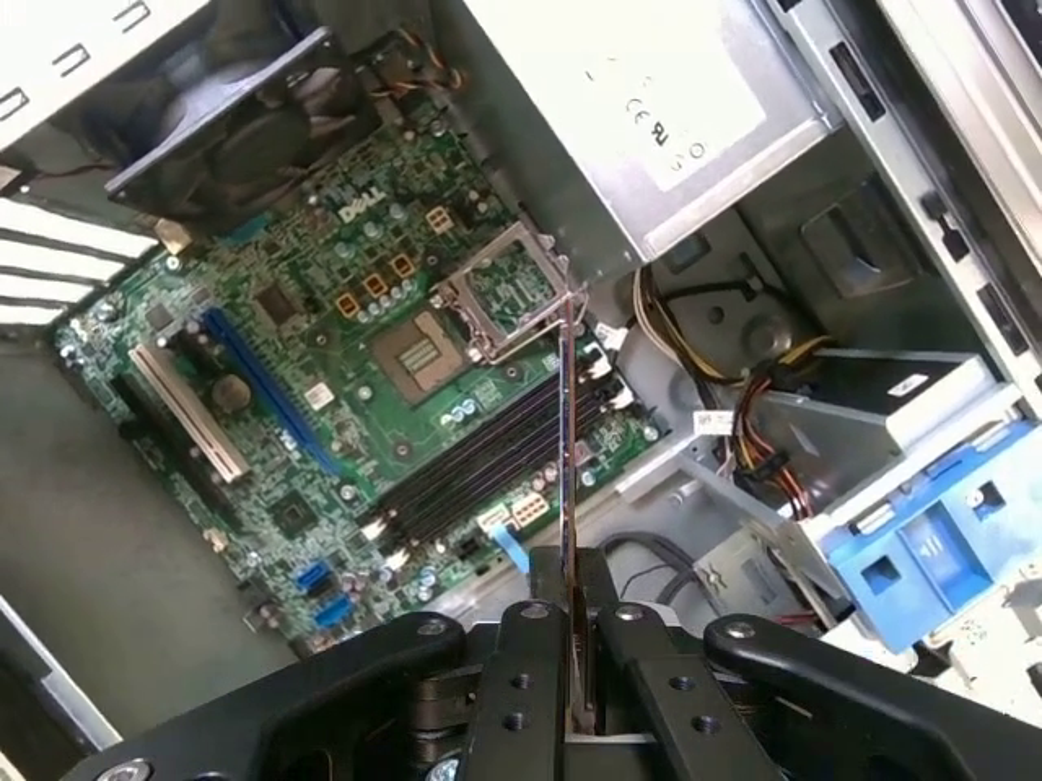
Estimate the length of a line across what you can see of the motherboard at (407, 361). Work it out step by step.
True size ~ 24.7 cm
Edges: (191, 514), (556, 256)
Size in pixels = sqrt((556 - 191)**2 + (514 - 256)**2) = 447 px
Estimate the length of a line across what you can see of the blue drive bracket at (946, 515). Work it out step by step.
True size ~ 4.3 cm
Edges: (920, 477), (994, 584)
Size in pixels = sqrt((994 - 920)**2 + (584 - 477)**2) = 130 px
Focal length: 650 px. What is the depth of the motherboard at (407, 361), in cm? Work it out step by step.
Distance = focal length * true size / size in pixels = 650 * 24.7 / 447 = 35.9 cm
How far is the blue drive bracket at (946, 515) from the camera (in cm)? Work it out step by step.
Distance = focal length * true size / size in pixels = 650 * 4.3 / 130 = 21.5 cm
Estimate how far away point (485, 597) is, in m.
0.39
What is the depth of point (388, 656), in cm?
10.0
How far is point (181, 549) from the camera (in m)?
0.34
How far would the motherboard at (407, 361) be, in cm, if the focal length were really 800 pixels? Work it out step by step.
Distance = focal length * true size / size in pixels = 800 * 24.7 / 447 = 44.2 cm
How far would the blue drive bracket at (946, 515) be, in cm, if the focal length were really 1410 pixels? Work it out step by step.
Distance = focal length * true size / size in pixels = 1410 * 4.3 / 130 = 46.6 cm
